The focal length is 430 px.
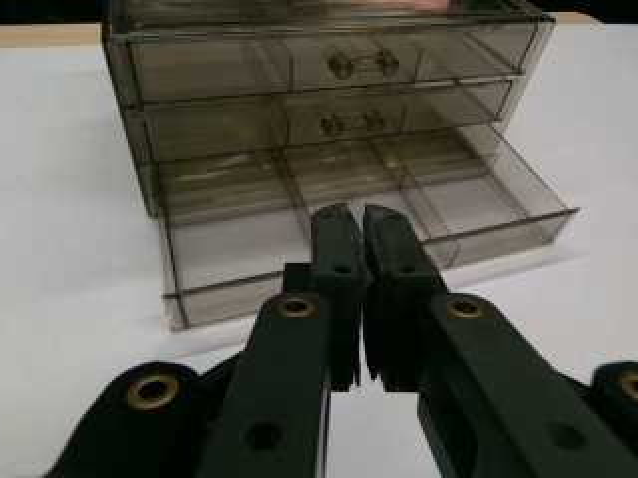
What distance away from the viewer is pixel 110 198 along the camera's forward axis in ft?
0.843

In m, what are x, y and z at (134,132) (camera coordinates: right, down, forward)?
(-0.088, -0.051, 0.207)

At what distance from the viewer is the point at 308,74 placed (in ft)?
0.708

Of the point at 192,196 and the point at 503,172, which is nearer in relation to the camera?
the point at 192,196

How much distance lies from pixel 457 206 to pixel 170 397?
24.4 centimetres

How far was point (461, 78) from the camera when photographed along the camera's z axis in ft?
0.812

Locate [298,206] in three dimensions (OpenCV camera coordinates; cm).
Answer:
(-1.3, -2.0, 26.2)

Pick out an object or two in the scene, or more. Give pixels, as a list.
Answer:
- smoky clear drawer cabinet (304, 68)

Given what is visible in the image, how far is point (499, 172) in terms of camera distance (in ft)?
0.977

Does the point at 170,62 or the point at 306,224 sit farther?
the point at 306,224

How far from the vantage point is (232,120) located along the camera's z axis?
0.221 metres

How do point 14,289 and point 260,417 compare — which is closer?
point 260,417

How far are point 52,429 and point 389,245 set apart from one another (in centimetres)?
15.6

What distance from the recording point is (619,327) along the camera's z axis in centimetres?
22.2

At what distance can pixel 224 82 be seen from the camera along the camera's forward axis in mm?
205

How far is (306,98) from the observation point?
22.4cm

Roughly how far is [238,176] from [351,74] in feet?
0.325

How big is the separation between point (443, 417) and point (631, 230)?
0.276m
